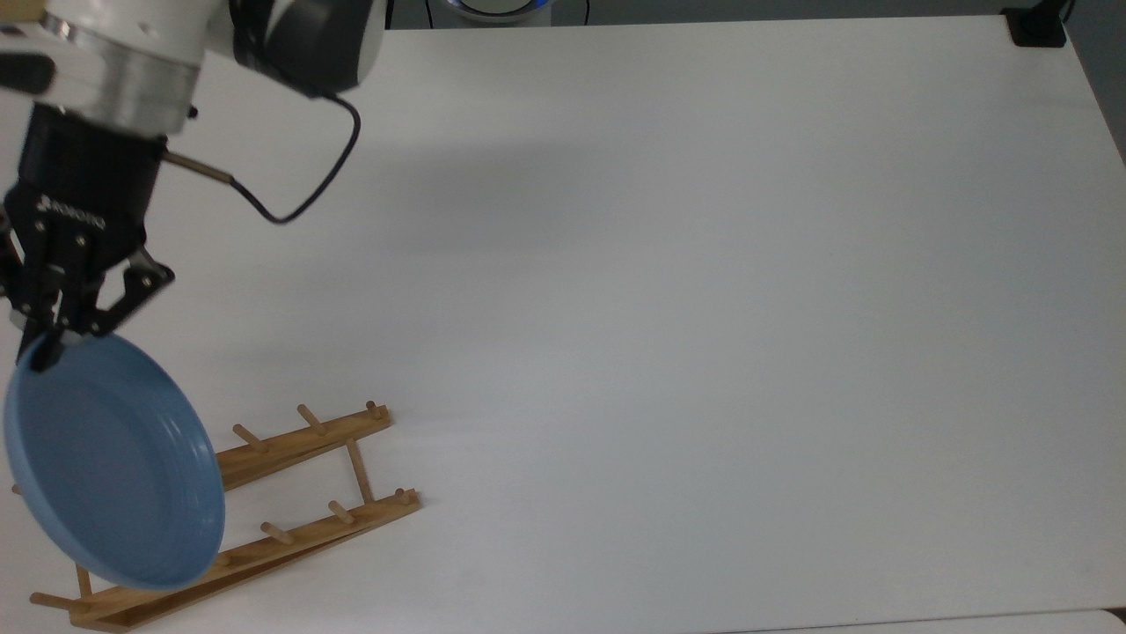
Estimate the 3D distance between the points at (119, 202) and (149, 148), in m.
0.038
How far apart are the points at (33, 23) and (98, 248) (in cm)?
13.4
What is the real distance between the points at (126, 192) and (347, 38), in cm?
17.4
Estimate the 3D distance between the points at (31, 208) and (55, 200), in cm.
4.0
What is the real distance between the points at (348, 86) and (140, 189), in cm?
16.2
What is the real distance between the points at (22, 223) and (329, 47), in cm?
22.2
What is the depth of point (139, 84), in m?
0.453
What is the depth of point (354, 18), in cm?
53.2
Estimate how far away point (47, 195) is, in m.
0.463
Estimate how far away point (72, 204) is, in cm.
46.7
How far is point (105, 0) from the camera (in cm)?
43.5
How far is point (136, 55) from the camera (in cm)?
44.7
